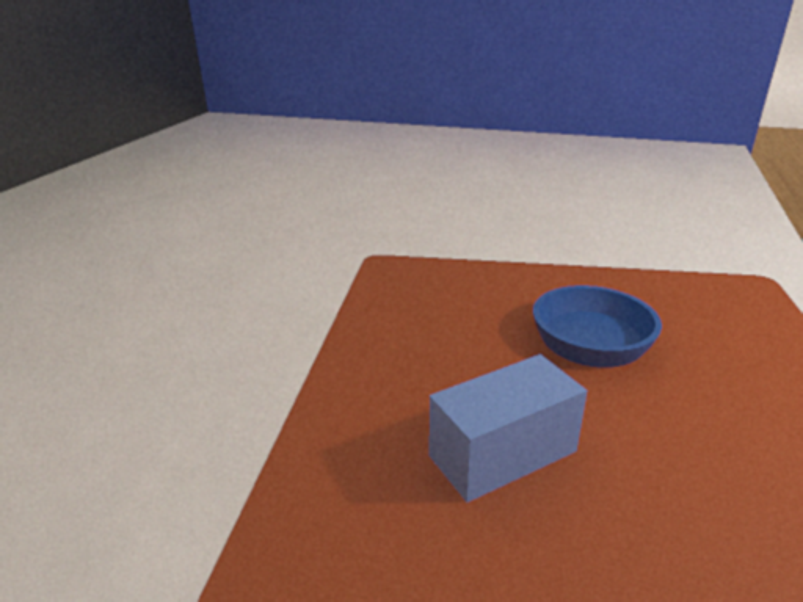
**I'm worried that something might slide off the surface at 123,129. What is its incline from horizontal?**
90 degrees

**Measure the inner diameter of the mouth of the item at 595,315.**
9 cm

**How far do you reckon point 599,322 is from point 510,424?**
20 cm

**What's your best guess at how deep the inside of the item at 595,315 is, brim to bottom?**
2 cm

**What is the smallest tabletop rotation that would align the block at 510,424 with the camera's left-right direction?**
28 degrees

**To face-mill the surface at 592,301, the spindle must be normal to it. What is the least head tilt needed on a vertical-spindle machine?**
68 degrees

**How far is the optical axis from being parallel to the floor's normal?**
60 degrees

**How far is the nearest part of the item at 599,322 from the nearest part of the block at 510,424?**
6 cm

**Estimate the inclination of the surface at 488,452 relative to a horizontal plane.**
90 degrees

